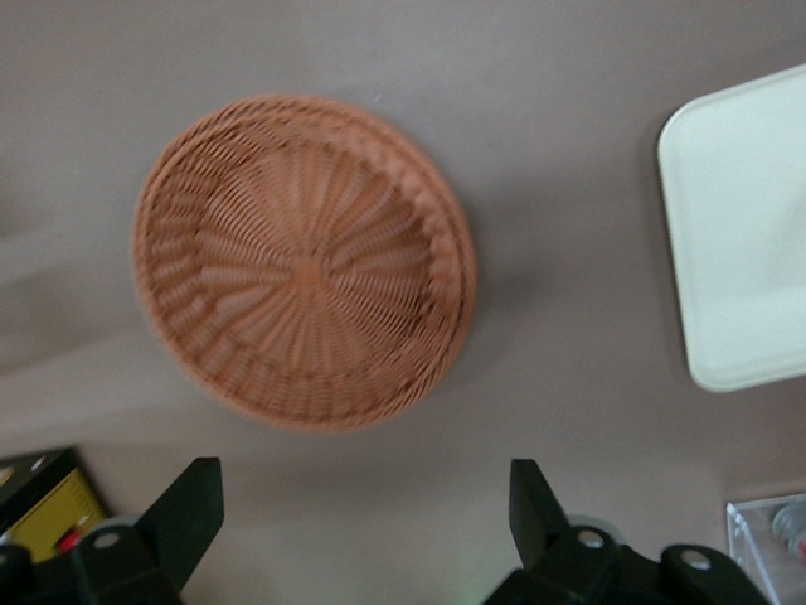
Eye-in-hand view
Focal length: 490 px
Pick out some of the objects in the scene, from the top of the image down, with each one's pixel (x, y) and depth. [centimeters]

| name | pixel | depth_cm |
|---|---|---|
| white plastic tray | [732, 161] | 39.7 |
| brown wicker basket | [300, 259] | 44.7 |
| black and yellow box | [48, 499] | 51.6 |
| clear plastic box | [767, 558] | 52.9 |

